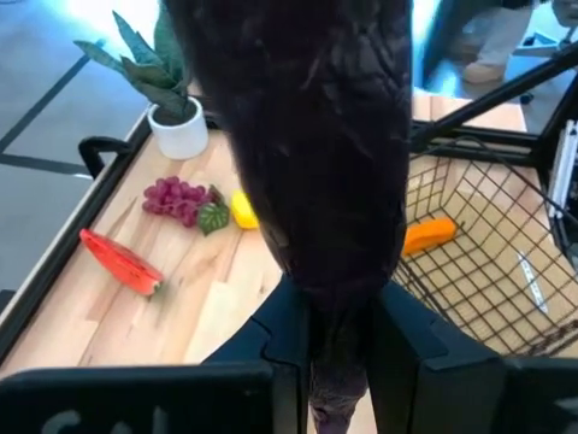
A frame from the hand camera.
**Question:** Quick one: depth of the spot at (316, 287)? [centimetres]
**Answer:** 8.6 centimetres

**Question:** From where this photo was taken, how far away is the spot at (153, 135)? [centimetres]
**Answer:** 77.1 centimetres

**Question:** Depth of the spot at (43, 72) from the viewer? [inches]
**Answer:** 101.2 inches

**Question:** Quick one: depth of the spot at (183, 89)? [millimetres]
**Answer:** 635 millimetres

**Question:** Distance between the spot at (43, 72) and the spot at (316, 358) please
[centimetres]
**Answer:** 312.1 centimetres

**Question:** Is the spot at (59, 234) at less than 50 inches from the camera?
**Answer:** yes

